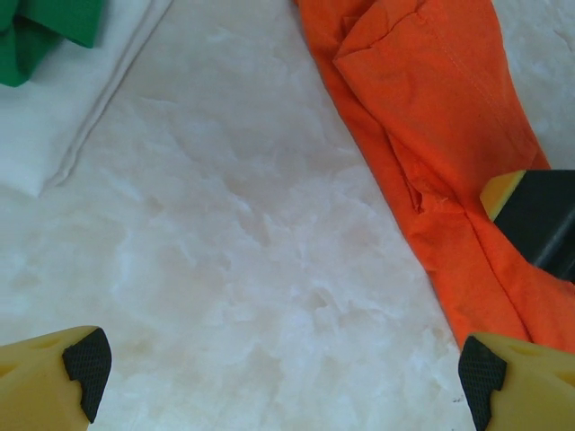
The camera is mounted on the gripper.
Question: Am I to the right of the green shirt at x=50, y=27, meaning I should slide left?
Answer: Yes.

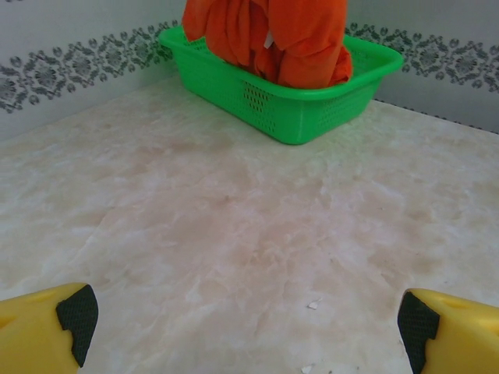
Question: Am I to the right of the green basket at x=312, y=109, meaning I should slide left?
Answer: No.

